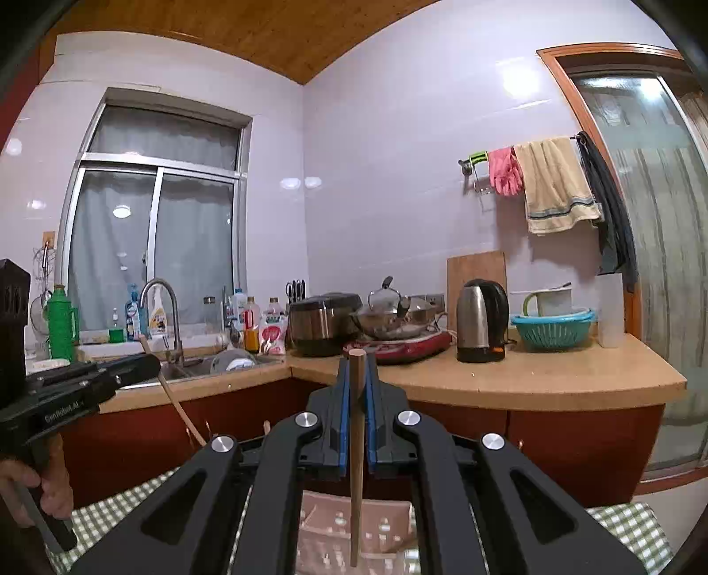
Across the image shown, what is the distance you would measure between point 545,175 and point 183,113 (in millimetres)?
2054

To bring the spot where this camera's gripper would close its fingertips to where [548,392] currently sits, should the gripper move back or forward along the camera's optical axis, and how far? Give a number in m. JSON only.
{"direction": "forward", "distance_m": 0.265}

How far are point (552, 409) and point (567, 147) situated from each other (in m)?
0.92

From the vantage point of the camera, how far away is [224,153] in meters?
1.56

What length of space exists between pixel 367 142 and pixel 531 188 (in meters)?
0.99

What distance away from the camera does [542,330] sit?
64.2 cm

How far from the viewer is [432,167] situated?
1152 millimetres

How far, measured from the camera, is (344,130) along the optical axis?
1.53m

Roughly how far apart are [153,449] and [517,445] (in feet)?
3.05

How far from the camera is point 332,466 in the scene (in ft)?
0.20

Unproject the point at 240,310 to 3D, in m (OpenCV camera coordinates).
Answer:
(-0.575, 0.060, 1.270)

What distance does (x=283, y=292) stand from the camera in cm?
162.5

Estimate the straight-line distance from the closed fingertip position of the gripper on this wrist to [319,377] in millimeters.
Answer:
746

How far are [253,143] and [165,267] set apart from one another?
0.97 meters

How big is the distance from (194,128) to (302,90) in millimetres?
1041

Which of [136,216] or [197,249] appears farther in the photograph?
[197,249]

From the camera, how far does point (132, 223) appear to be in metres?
1.08

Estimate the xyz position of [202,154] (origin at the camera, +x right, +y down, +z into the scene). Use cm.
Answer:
(-104.8, -97.5, 143.7)

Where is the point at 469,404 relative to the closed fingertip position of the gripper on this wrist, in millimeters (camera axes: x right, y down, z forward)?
(235, 186, 374)

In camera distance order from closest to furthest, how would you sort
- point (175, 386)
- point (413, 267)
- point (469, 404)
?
point (469, 404)
point (175, 386)
point (413, 267)

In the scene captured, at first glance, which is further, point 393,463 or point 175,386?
point 175,386

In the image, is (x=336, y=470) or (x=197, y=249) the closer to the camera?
(x=336, y=470)

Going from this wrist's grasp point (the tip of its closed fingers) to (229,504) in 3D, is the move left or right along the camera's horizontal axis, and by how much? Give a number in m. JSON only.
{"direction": "left", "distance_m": 0.033}

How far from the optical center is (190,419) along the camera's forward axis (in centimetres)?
63.7

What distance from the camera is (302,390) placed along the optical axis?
91.1 cm

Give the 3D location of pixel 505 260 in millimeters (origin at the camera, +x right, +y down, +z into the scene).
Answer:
(595, -151, 960)

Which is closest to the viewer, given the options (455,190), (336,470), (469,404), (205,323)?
(336,470)
